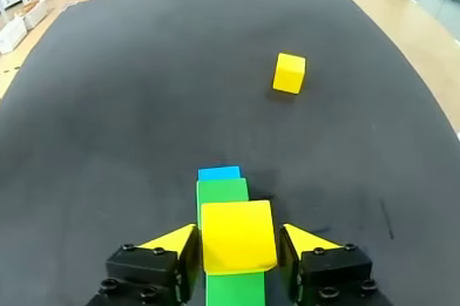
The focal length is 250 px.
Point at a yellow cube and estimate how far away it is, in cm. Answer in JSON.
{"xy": [291, 67], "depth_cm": 25.4}
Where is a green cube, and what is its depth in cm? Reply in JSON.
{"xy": [234, 296], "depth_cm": 10.6}
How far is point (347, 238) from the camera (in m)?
0.182
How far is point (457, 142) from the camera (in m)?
0.252
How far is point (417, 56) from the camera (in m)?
1.831
